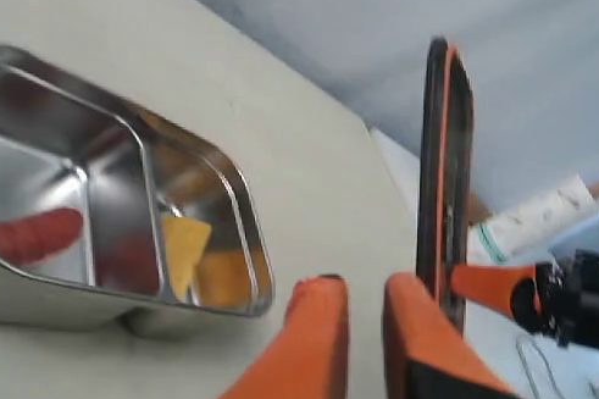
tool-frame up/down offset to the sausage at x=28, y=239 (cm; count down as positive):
8.5
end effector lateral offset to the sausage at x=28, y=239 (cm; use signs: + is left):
18.2
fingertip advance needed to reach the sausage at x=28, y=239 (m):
0.194
